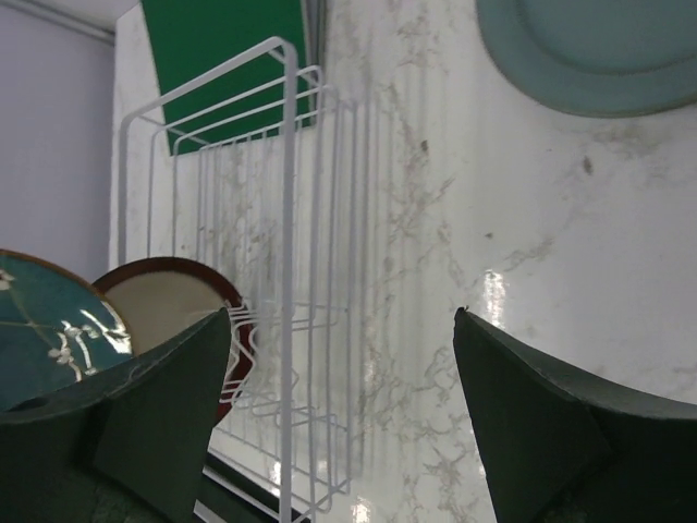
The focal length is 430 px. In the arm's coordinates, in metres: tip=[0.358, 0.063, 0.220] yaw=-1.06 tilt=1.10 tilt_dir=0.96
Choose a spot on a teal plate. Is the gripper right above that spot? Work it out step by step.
Teal plate: at (589, 57)
Spot straight below the gripper: (529, 303)
Offset right in the image ≈ 0.049 m
Offset up in the image ≈ 0.158 m
Image right, in the arm's axes = (cos(yaw), sin(yaw)) = (cos(-1.06), sin(-1.06)) = (0.489, -0.872)
Image up, in the arm's axes = (-sin(yaw), cos(yaw)) = (0.872, 0.489)
Move = offset right × image right + offset up × image up = 0.049 × (0.489, -0.872) + 0.158 × (0.872, 0.489) = (0.162, 0.035) m
New position = tip + move = (0.358, 0.063) + (0.162, 0.035) = (0.520, 0.098) m
Distance to move = √(0.162² + 0.035²) = 0.166 m
Lined up (within 0.02 m)? 0.166 ≥ 0.02, so no
